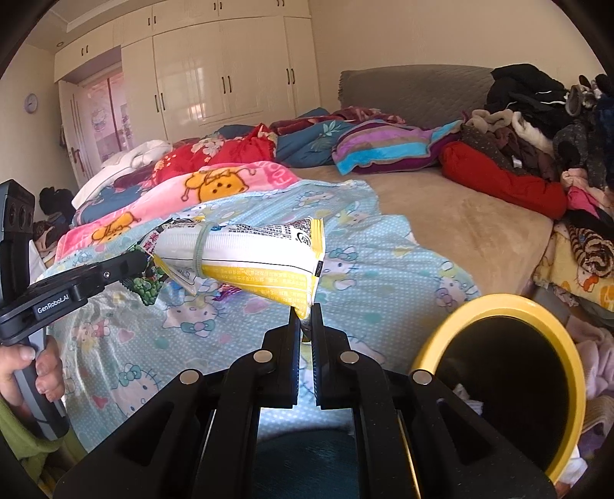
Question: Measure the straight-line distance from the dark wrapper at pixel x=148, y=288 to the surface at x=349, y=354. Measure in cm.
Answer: 16.8 centimetres

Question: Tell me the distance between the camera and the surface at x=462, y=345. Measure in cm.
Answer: 19.8 centimetres

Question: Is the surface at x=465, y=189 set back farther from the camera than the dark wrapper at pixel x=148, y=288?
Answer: yes

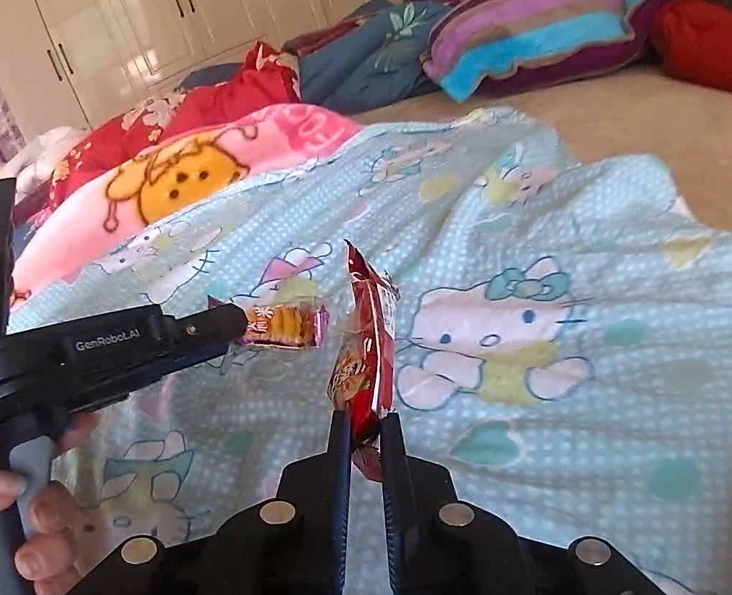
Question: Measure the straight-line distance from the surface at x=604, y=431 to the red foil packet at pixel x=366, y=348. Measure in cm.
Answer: 10.4 centimetres

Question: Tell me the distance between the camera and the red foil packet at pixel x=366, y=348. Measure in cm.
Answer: 14.4 centimetres

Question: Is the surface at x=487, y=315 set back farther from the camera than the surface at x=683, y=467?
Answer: yes

